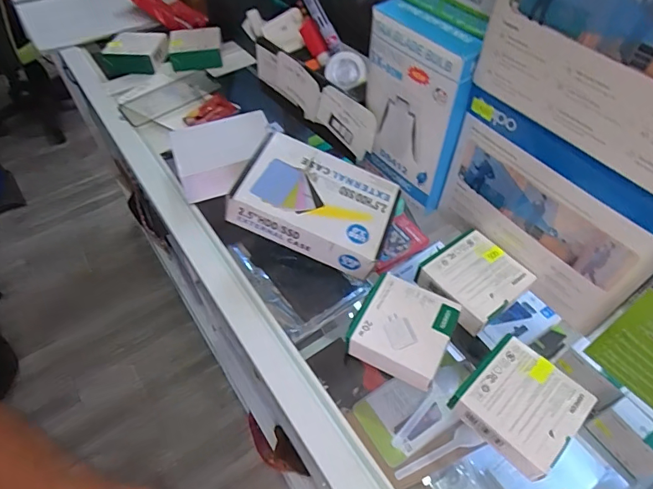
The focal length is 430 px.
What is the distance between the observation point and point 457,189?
17.04 inches

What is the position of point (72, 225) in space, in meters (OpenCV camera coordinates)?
(-1.015, -0.075, 1.710)

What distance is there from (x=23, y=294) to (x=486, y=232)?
167.7cm

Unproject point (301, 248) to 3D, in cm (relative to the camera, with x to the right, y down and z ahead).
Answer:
(-2.5, 0.4, 41.8)

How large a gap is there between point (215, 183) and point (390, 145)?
0.193 m

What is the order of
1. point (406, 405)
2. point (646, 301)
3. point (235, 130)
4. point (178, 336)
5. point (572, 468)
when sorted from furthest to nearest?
point (178, 336) → point (572, 468) → point (406, 405) → point (235, 130) → point (646, 301)

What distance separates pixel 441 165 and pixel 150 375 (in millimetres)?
1326

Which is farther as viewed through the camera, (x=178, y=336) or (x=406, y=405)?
(x=178, y=336)

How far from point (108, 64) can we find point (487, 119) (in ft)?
1.785

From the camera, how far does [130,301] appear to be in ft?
5.183

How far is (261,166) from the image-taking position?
0.421m

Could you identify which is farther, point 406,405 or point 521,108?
point 406,405

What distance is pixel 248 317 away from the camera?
40.3cm

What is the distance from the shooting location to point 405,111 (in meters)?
0.415

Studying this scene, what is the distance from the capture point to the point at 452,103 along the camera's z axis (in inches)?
14.32

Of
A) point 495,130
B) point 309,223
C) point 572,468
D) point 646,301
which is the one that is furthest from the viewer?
point 572,468

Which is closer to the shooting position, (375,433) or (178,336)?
(375,433)

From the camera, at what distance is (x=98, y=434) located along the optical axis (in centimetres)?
130.9

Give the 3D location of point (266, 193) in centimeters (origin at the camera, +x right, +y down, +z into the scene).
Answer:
(-5.7, -4.8, 40.3)

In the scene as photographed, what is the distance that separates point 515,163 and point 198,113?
402mm

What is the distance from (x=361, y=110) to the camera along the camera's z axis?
1.503 feet

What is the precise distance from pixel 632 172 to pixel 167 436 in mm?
1412

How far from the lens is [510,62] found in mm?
313
